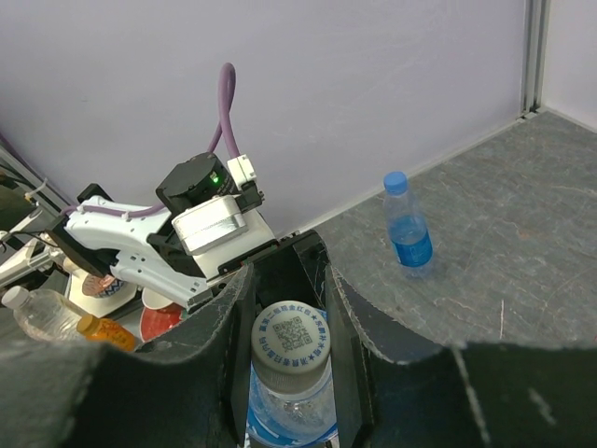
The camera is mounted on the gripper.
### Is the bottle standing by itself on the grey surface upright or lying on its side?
It is standing upright.

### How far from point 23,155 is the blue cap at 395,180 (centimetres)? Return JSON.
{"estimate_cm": 64.9}

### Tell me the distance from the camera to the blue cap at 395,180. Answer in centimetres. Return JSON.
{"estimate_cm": 51.7}

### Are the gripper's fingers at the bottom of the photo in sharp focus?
No, the parts of the gripper nearest the camera look blurry.

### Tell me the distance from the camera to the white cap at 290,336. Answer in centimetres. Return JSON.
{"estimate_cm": 11.5}

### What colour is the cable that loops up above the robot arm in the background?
The cable is purple.

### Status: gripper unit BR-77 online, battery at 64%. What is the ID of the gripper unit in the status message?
The gripper unit's ID is BR-77.

